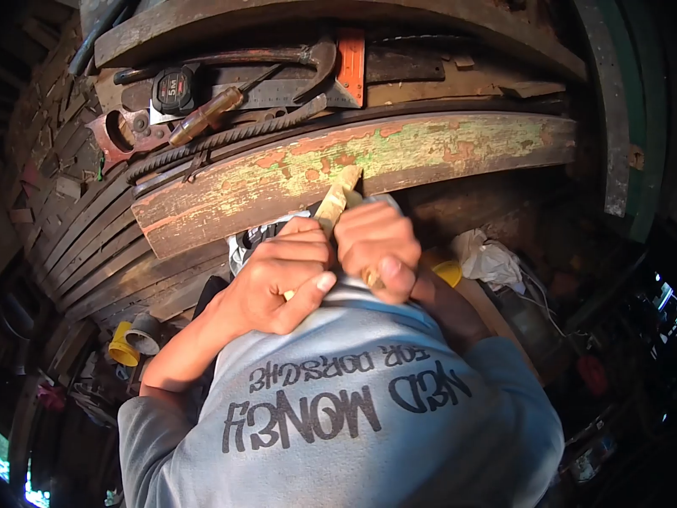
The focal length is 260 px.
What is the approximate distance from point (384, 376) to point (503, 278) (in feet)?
5.04

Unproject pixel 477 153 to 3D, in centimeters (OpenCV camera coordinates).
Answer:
(23.4, -17.1, 37.0)

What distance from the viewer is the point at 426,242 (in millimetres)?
1488

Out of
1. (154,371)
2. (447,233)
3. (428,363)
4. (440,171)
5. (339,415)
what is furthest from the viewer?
(447,233)

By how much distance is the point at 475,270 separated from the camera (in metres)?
1.49

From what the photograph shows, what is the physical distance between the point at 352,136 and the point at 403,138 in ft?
0.24

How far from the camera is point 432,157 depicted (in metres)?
0.36

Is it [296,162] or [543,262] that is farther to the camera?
[543,262]

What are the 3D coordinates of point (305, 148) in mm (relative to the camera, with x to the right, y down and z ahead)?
(-43, -138, 322)

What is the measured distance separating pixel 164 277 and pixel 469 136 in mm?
1710

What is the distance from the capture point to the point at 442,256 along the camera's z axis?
1.53m

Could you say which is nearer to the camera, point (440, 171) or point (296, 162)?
point (296, 162)

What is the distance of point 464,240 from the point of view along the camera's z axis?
1515 mm

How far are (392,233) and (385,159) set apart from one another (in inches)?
7.69

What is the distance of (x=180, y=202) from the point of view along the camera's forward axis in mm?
319

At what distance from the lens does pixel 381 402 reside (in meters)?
0.15

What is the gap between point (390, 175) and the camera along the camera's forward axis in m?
0.37

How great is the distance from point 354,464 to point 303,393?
59 mm

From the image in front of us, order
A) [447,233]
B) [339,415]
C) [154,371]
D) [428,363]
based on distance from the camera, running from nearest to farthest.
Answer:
1. [339,415]
2. [428,363]
3. [154,371]
4. [447,233]

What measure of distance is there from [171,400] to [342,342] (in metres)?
0.24

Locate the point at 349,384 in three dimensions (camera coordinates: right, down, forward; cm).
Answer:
(0.7, 8.9, 16.2)

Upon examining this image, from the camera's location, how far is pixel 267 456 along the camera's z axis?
0.401ft
